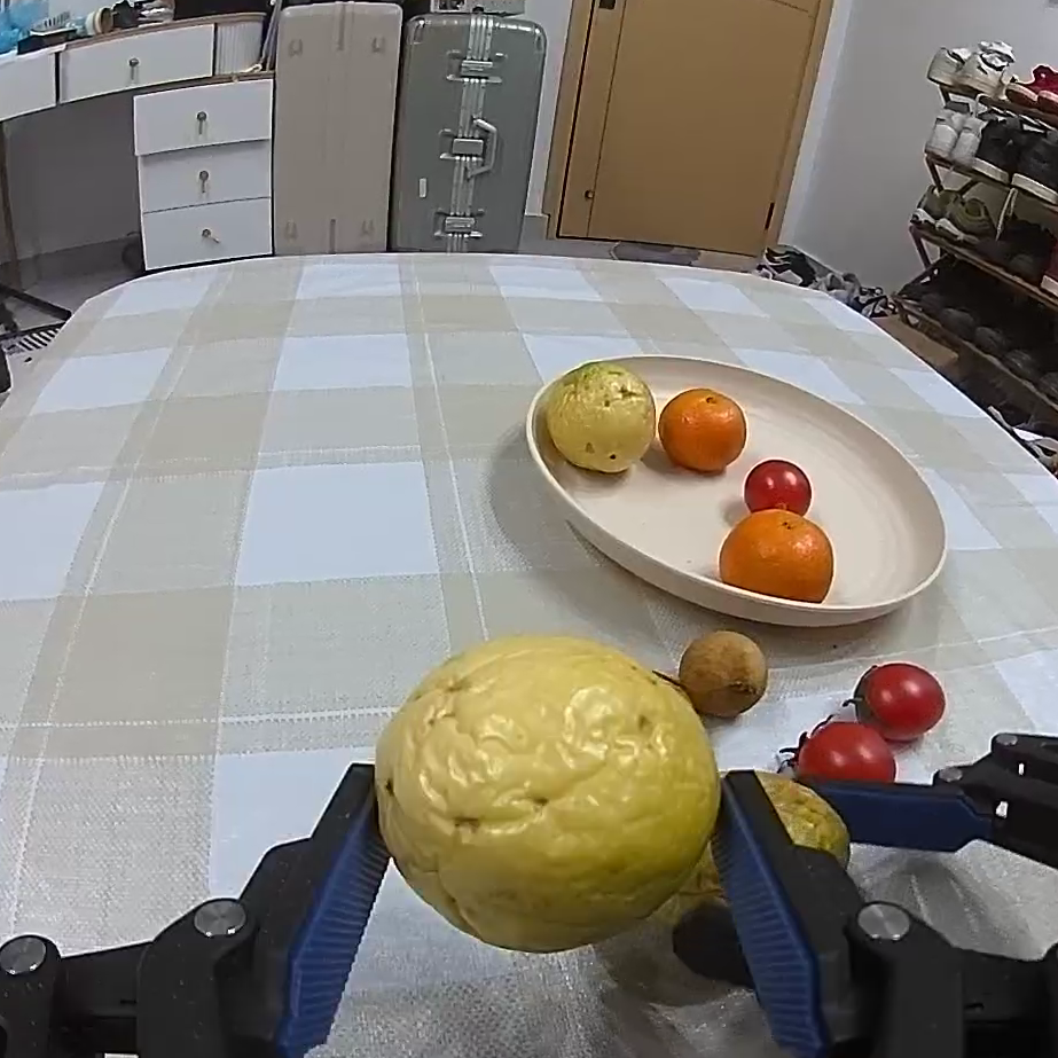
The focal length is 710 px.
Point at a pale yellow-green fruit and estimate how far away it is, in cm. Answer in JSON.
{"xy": [547, 782], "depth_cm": 9.5}
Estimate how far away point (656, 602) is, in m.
0.302
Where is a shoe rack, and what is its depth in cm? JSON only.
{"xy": [1050, 218], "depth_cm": 138.1}
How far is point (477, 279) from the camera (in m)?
0.564
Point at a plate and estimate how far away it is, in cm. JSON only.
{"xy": [661, 518], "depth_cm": 34.1}
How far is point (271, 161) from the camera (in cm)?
136.5
